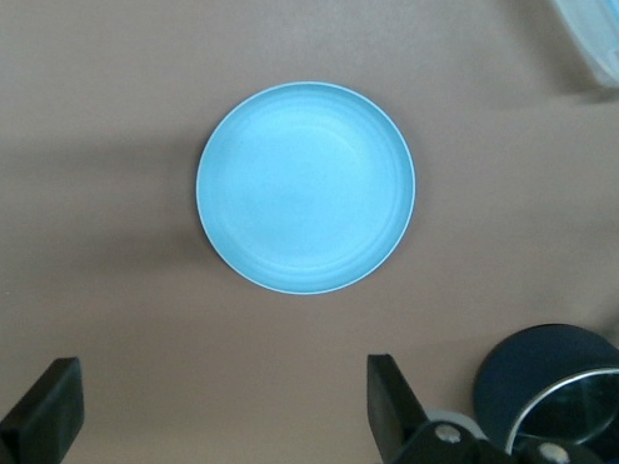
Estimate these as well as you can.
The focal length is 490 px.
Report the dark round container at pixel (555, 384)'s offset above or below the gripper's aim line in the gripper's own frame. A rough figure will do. Move 14 centimetres down.
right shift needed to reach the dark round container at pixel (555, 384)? yes
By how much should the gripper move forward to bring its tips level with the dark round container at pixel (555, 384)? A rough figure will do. It's 23 centimetres.
